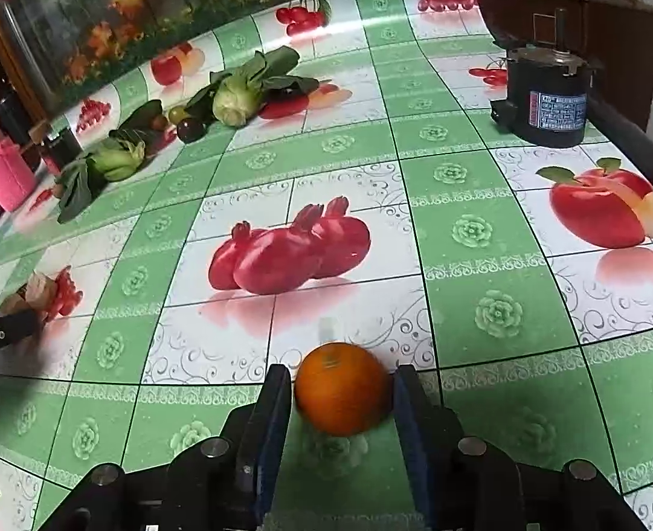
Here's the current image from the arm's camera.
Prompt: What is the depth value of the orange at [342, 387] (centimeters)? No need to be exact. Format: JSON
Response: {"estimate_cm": 11}

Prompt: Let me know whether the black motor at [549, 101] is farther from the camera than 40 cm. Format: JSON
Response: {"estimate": false}

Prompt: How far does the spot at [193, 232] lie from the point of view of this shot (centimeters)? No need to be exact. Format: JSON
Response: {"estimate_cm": 23}

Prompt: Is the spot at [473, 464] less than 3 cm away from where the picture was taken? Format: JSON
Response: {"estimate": false}

